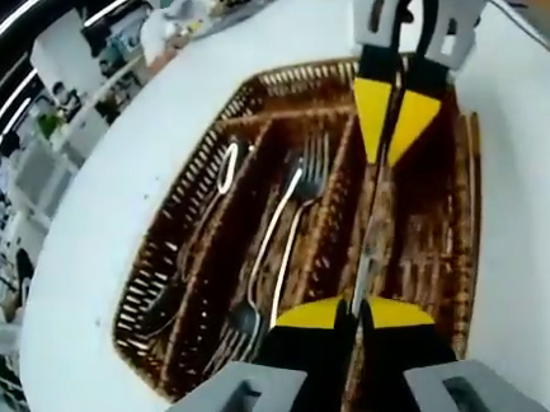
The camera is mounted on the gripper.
what is distance of the point at (x=222, y=87) to the camera
Give it in cm. Answer: Approximately 48.5 centimeters
The point at (x=314, y=206) and the point at (x=344, y=145): which of them is farther from the lens? Answer: The point at (x=314, y=206)
How far is the point at (x=266, y=196) from where the picture was taken (cm)? Answer: Approximately 25.0 centimeters
Is distance camera to the point at (x=503, y=350) smaller than 4.5 centimeters? Answer: No
How far is it from the point at (x=258, y=173) over to the point at (x=503, y=350) (cm)? Answer: Approximately 23.7 centimeters
Which sits closer to the camera, the point at (x=258, y=173) or the point at (x=382, y=84), in this frame? Answer: The point at (x=382, y=84)
